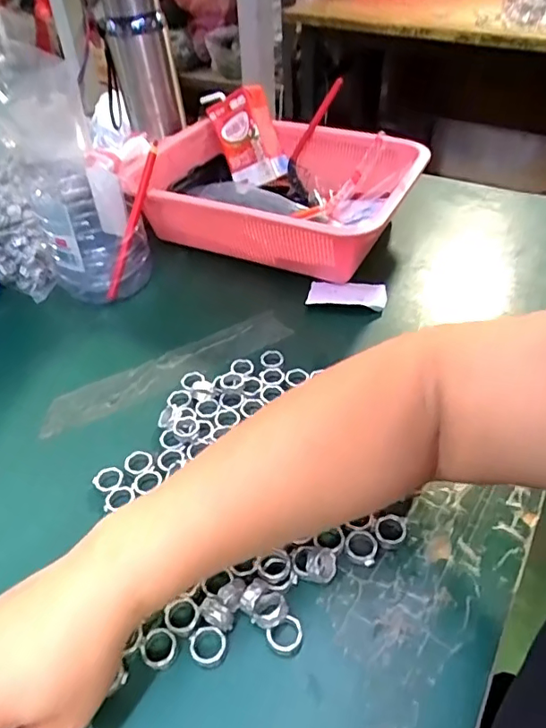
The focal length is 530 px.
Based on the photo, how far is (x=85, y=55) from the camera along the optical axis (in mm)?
740

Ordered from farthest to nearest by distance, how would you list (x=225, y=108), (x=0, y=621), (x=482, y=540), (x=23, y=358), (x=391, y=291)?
(x=225, y=108) > (x=391, y=291) > (x=23, y=358) > (x=482, y=540) > (x=0, y=621)

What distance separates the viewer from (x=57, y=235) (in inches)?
19.80

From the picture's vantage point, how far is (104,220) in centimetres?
57.1

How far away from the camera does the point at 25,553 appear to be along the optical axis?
0.356m

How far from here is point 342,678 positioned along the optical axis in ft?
0.945

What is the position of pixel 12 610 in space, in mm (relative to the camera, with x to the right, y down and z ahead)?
(-121, 115, 249)

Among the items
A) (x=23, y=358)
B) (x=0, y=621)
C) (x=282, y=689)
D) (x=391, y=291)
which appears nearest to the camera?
(x=0, y=621)

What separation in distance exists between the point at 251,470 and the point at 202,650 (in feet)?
0.379

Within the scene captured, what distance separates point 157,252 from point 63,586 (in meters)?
0.398

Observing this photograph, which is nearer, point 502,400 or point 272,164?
point 502,400

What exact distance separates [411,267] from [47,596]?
0.464 m

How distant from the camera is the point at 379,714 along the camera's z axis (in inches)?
10.83

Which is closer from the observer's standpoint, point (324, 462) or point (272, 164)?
point (324, 462)

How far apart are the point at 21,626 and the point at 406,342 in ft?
0.789

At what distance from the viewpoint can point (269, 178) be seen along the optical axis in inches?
25.39

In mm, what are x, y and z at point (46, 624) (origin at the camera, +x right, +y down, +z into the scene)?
(-103, 118, 241)

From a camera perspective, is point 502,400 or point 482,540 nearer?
point 502,400

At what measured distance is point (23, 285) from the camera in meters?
0.558

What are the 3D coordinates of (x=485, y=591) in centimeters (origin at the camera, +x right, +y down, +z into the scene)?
(12.8, 13.7, 31.9)

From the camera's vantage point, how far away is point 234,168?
64.9cm

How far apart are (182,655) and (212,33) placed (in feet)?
5.401

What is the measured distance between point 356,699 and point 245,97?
0.579 meters
